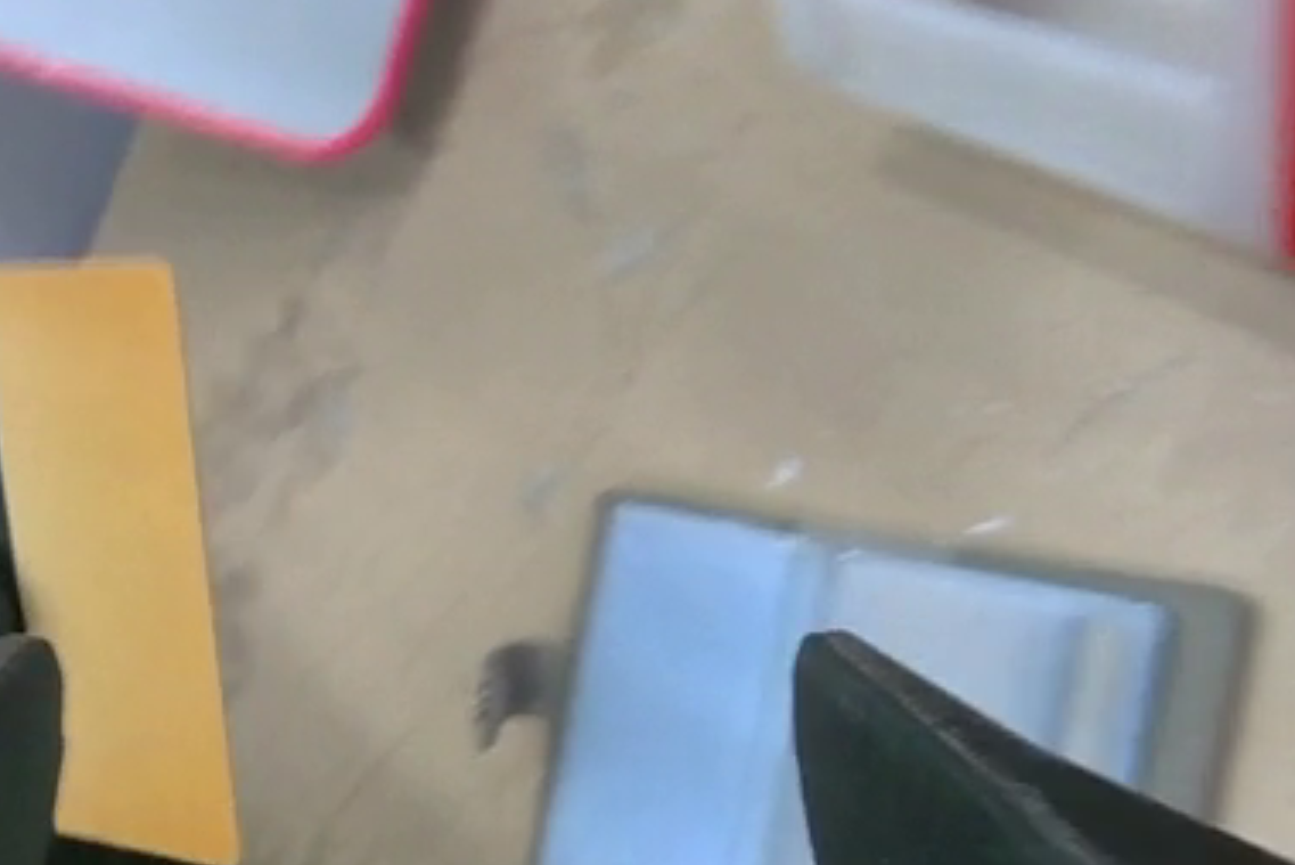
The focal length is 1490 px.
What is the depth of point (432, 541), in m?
0.44
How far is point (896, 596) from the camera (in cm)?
31.1
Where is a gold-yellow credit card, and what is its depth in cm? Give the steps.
Position in the image: (46, 394)
Endpoints: (29, 264), (96, 838)
Size in pixels = √((96 - 29)² + (838 - 264)²) = 578 px
Real size ≈ 8.3 cm
Distance from the camera = focal length × real size / size in pixels = 1490 × 8.3 / 578 = 21.4 cm
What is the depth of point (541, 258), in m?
0.43
